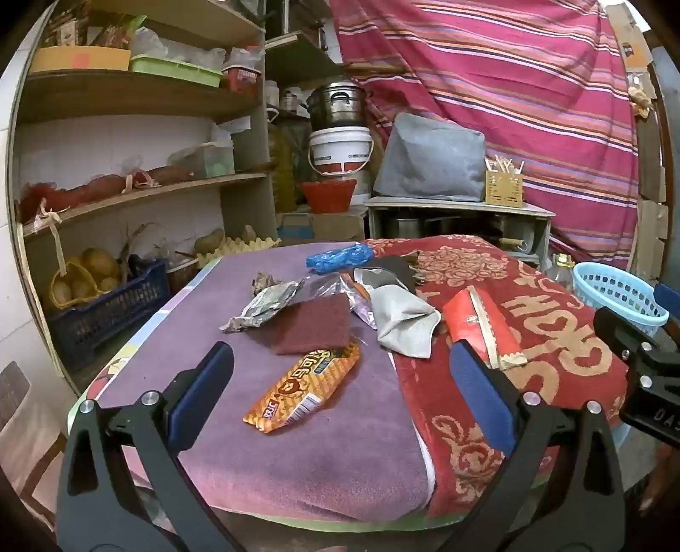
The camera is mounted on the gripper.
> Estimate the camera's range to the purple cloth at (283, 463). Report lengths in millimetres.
Somewhere near 148 mm.
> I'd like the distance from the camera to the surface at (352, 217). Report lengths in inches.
Depth: 35.2 in.
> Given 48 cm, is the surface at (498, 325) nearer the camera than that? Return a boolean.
true
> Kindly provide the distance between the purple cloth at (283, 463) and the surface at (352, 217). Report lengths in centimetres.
I get 81.8 cm.
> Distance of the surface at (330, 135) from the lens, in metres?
I'd say 1.064 m.
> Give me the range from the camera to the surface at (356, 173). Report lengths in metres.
It's about 1.131 m away.
